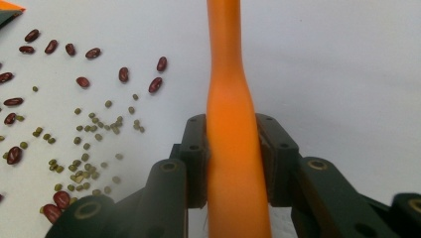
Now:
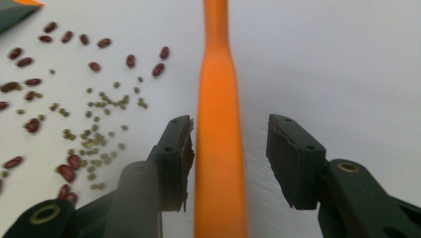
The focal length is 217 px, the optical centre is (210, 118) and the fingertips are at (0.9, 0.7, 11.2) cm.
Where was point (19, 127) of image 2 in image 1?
[0, 157]
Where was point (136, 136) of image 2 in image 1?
[133, 166]
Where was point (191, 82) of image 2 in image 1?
[193, 99]
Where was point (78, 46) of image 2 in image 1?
[65, 57]
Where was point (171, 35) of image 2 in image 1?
[169, 42]
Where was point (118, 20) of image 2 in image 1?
[109, 25]
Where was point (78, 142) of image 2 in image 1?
[67, 175]
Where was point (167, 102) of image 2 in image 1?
[167, 124]
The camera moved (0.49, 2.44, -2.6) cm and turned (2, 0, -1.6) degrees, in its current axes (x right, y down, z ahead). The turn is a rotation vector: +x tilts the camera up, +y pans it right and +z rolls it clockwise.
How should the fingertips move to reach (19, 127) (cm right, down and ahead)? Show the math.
In image 1: (0, 157)
Lens distortion: small
Corrected for the turn = (0, 157) rotated by (-2, 0, 1.6) degrees = (-2, 159)
Shift in y = 159 - 127 = 32 px
Pixels from centre = 159 - 118 = 41 px
Depth = (focal length * move down - pixels from centre * move ahead) / shift = (217 * 2.44 - 41 * (-2.6)) / 32 = (529.48 - (-106.6)) / 32 = 636.08 / 32 = 19.9 cm
Right of the camera ≈ -17.7 cm
Down from the camera ≈ 0.8 cm
From the fingertips = (right, down, depth) - fingertips = (-17.7, 0.8, 19.9) - (0.9, 0.7, 11.2) = (-18.6, 0.1, 8.7) cm
Between the fingers? no
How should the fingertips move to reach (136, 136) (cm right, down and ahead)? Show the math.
In image 1: (133, 166)
Lens distortion: small
Corrected for the turn = (133, 166) rotated by (-2, 0, 1.6) degrees = (131, 172)
Shift in y = 172 - 136 = 36 px
Pixels from centre = 172 - 118 = 54 px
Depth = (focal length * move down - pixels from centre * move ahead) / shift = (217 * 2.44 - 54 * (-2.6)) / 36 = (529.48 - (-140.4)) / 36 = 669.88 / 36 = 18.6 cm
Right of the camera = (x - centre x) * depth / focal length = (136 - 210) * 18.6 / 217 = -6.3 cm
Down from the camera = (y - centre y) * depth / focal length = (136 - 118) * 18.6 / 217 = 1.5 cm
From the fingertips = (right, down, depth) - fingertips = (-6.3, 1.5, 18.6) - (0.9, 0.7, 11.2) = (-7.2, 0.8, 7.4) cm
Between the fingers? no
